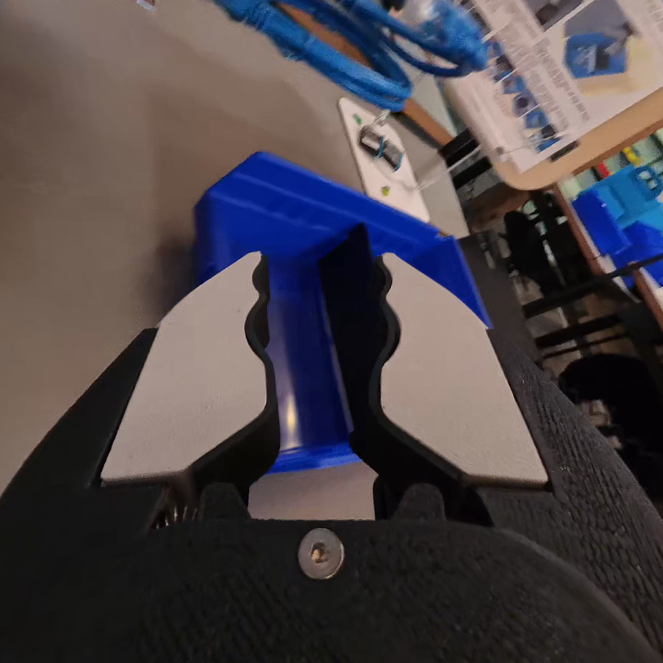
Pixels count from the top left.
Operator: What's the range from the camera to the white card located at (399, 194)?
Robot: 63.0 centimetres
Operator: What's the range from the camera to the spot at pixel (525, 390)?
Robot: 8.0 centimetres
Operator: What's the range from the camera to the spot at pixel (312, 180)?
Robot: 29.7 centimetres
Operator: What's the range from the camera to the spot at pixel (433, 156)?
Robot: 83.6 centimetres
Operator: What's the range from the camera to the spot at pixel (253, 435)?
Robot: 7.2 centimetres
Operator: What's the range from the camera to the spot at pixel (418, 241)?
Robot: 43.1 centimetres
